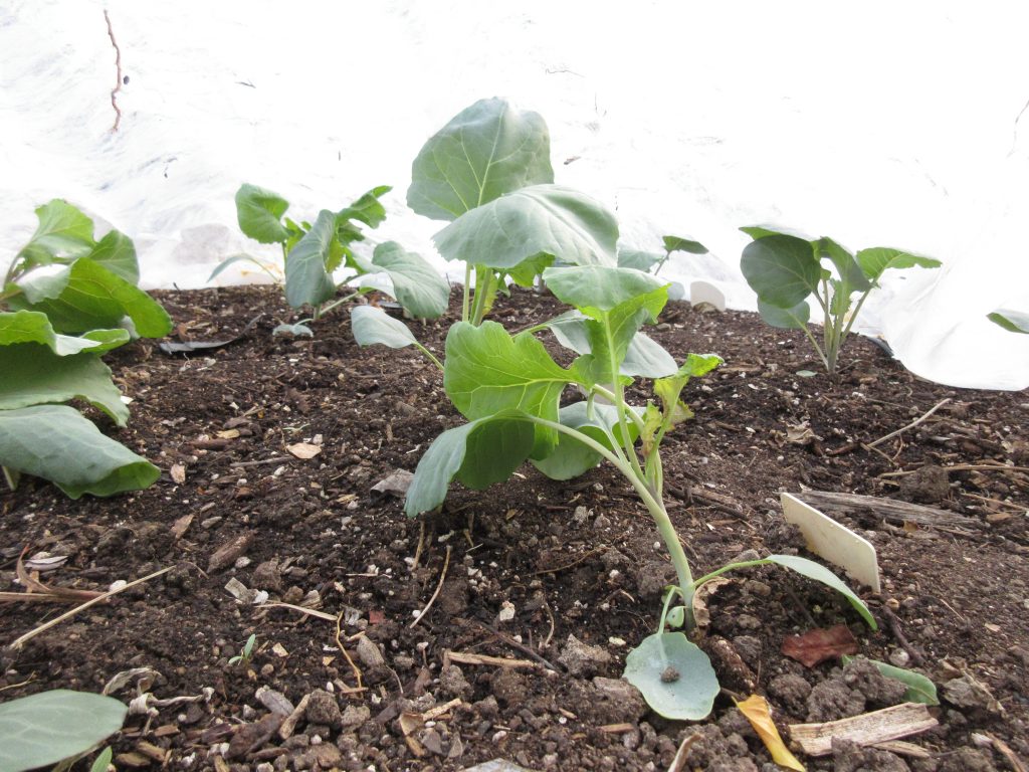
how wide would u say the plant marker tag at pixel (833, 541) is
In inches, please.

0.6

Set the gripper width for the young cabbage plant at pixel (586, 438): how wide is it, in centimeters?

13.9

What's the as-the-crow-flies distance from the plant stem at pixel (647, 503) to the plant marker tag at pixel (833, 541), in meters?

0.088

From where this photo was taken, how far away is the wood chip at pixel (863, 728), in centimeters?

32.4

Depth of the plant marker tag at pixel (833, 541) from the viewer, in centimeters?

39.6

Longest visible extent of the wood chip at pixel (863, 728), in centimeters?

4.8

